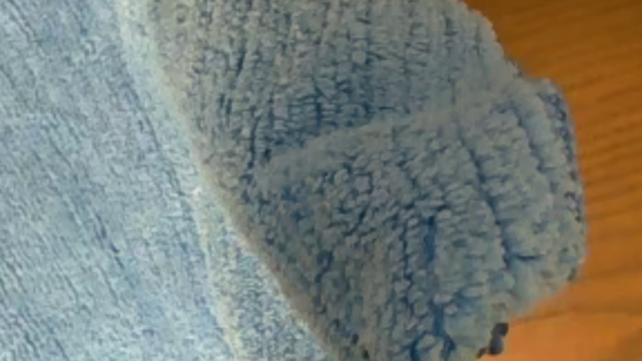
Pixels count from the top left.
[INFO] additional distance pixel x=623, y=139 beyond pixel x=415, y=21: 8.9 cm
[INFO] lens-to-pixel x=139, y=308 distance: 23.3 cm
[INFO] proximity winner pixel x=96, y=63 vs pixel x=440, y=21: Pixel x=440, y=21
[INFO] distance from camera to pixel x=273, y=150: 13.0 cm
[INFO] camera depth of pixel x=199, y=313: 23.0 cm
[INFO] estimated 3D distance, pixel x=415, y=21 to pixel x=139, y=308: 14.0 cm
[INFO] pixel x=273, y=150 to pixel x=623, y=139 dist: 14.3 cm
